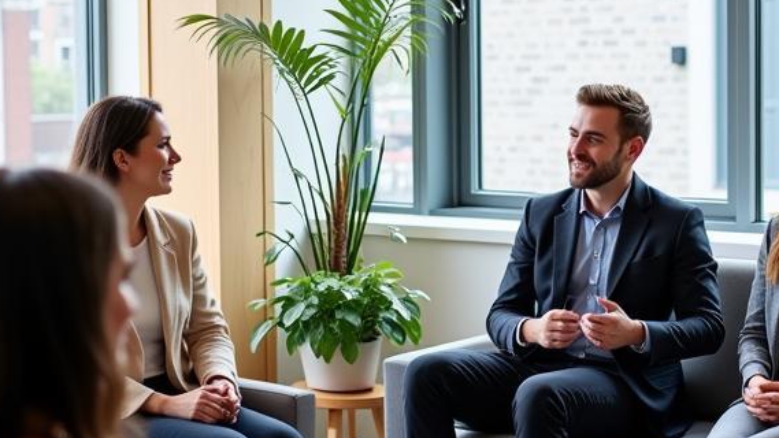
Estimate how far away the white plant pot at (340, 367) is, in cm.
527.0
